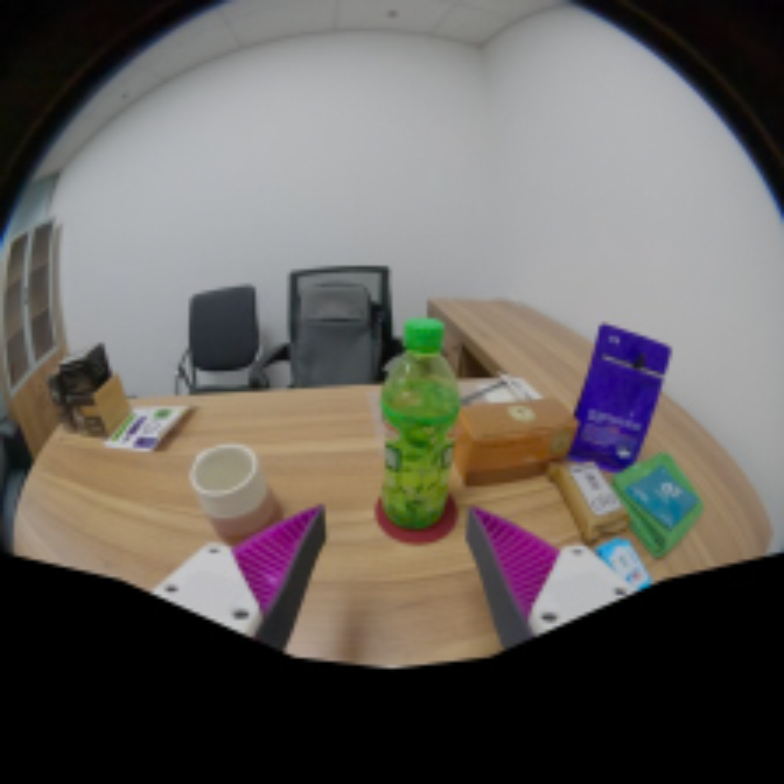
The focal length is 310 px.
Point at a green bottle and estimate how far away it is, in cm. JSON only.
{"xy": [421, 397], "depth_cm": 21.8}
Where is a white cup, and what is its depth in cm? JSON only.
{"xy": [232, 491], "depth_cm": 22.9}
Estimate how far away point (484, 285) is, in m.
1.62
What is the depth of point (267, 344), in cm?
159.8
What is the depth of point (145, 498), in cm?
28.3
